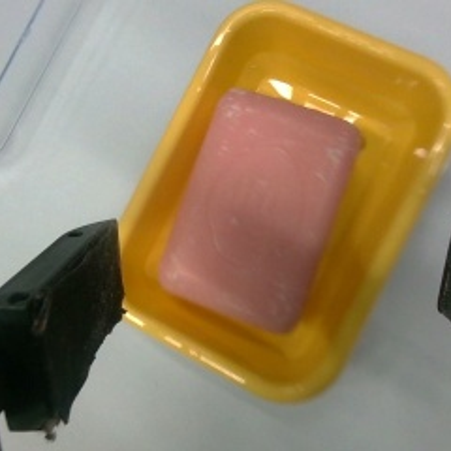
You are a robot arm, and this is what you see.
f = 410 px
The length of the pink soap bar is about 3.0 inches.
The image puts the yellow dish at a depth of 6.4 inches.
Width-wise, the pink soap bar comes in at 2.0 inches.
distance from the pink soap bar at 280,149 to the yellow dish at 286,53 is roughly 1.9 inches
